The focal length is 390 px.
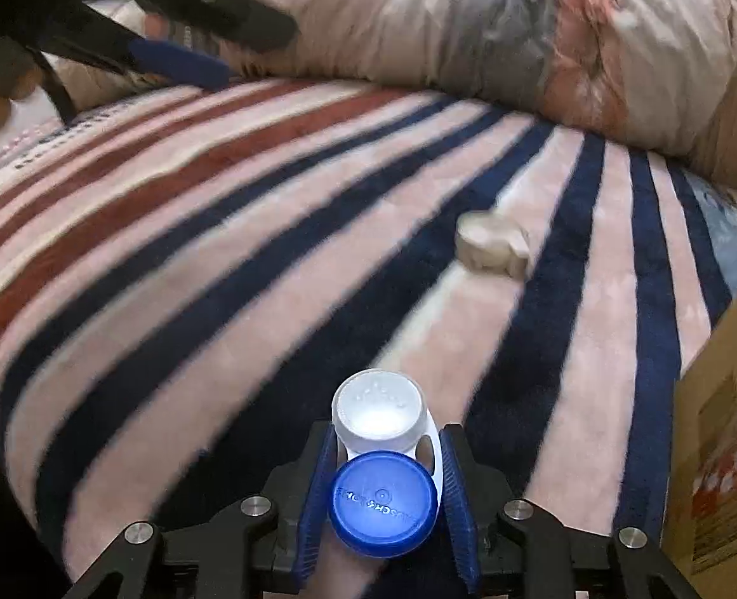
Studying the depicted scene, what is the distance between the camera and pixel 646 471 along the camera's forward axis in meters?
0.114

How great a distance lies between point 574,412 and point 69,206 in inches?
16.16

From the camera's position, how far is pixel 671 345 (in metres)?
0.164

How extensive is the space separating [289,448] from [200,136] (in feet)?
1.247

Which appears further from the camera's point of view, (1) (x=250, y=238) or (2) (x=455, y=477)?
(1) (x=250, y=238)

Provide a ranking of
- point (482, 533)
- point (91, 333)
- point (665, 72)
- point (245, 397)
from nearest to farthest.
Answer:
point (482, 533)
point (245, 397)
point (91, 333)
point (665, 72)

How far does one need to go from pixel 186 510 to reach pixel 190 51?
210 millimetres

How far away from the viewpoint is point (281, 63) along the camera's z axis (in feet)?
1.888

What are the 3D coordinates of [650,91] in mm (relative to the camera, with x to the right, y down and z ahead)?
(358, -283, 355)

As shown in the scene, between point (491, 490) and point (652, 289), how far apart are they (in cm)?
19.9

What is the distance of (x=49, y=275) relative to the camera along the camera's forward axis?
203 millimetres

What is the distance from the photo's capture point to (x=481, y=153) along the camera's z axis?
13.64 inches

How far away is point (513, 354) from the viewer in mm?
161

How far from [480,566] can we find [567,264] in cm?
19.6

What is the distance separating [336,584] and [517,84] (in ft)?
1.901

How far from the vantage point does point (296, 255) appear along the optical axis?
211 mm

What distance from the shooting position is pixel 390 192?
269 millimetres

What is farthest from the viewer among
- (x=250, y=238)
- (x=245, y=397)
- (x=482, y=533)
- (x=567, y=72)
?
(x=567, y=72)

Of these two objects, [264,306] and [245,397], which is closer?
[245,397]

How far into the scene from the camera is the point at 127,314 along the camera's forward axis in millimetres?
177

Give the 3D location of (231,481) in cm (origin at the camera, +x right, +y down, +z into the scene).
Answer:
(-4.8, 6.1, 11.8)

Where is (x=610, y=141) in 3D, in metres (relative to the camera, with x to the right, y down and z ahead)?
(0.340, -0.236, 0.450)

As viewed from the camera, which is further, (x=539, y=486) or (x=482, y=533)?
(x=539, y=486)
